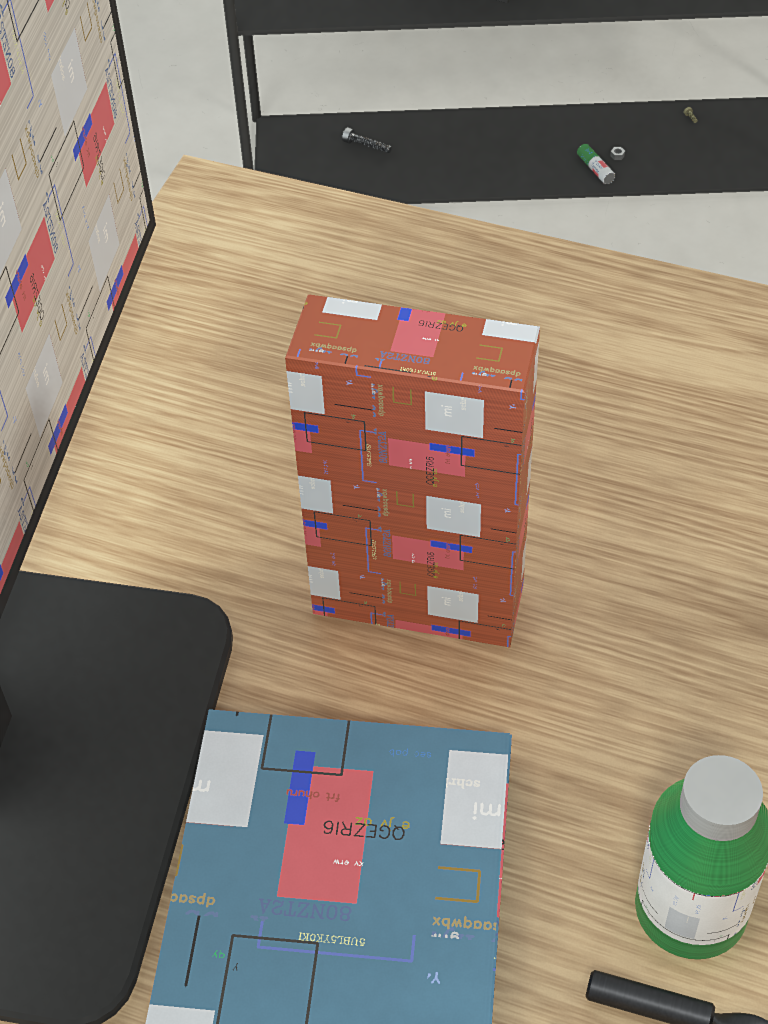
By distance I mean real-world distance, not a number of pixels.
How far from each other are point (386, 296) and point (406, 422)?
27.8 cm

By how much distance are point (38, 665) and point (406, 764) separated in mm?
187

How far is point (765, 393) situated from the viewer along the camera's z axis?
89.5 centimetres

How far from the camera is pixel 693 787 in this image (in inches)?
24.96

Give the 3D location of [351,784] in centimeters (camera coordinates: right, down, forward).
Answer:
(-1.4, 11.9, 72.6)

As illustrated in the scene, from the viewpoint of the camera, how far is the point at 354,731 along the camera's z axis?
29.24 inches

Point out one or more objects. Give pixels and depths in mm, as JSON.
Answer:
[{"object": "box", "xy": [414, 464], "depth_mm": 705}]

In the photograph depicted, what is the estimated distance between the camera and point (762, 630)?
0.80 m

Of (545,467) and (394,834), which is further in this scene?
(545,467)

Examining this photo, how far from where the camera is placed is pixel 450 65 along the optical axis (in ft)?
7.56

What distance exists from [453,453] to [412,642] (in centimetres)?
14.0

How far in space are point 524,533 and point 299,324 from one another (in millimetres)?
161

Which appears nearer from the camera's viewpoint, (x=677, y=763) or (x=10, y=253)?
(x=10, y=253)

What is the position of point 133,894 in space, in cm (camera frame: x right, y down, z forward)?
(-10.8, 16.5, 71.4)

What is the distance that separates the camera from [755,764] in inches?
29.74

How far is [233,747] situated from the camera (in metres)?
0.74

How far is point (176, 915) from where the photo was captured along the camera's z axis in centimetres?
69.0

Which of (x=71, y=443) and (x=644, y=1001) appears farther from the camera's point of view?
(x=71, y=443)
